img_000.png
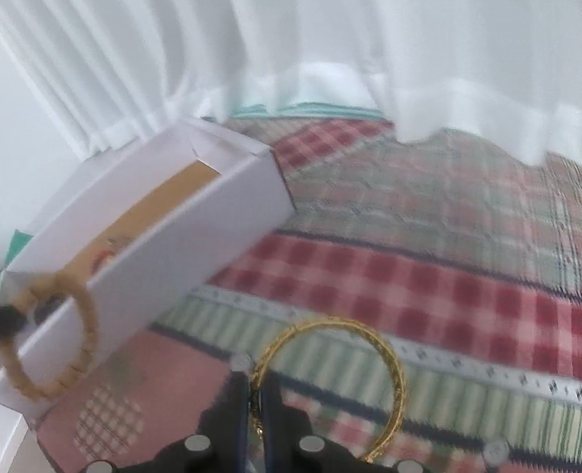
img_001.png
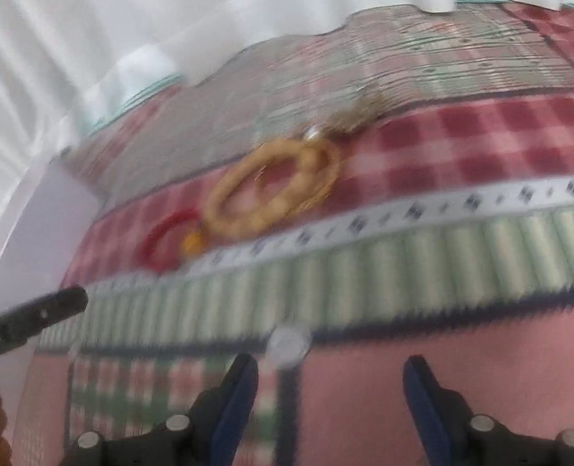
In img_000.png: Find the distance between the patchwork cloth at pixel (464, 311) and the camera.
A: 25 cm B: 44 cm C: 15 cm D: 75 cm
A
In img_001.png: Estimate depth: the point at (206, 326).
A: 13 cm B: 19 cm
B
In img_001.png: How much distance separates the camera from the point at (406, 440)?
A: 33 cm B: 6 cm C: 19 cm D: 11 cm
D
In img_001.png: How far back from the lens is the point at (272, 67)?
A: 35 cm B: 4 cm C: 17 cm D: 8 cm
A
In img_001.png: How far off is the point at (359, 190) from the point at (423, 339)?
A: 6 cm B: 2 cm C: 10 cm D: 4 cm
C
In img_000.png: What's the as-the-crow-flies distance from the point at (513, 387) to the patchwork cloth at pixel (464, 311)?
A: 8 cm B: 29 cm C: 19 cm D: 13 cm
A
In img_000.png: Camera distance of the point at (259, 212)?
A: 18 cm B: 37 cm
B
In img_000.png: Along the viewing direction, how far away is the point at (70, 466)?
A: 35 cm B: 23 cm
B
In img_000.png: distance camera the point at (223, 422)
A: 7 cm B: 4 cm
A
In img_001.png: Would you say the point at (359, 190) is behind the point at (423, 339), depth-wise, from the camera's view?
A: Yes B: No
A
